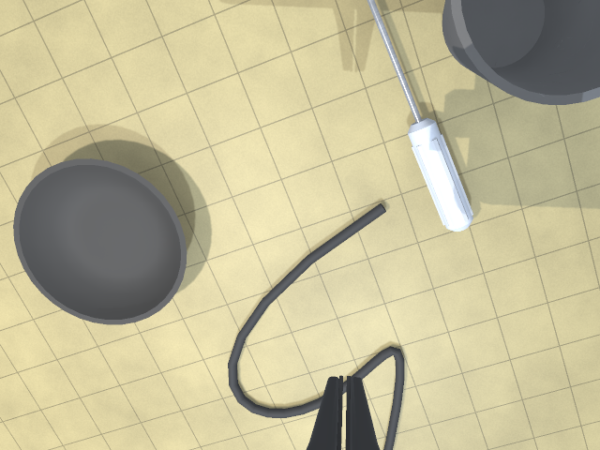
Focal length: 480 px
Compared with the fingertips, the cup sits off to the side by 0.089 meters right.
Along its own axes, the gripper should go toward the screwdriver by 0.040 meters right and 0.050 meters up.
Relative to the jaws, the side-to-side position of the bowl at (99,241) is 0.136 meters left.
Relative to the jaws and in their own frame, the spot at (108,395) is 0.148 meters left, 0.102 meters down and 0.134 meters forward.
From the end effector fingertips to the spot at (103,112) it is 0.196 meters.
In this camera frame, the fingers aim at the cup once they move up.
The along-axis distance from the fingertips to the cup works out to 0.099 meters.
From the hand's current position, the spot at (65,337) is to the left.
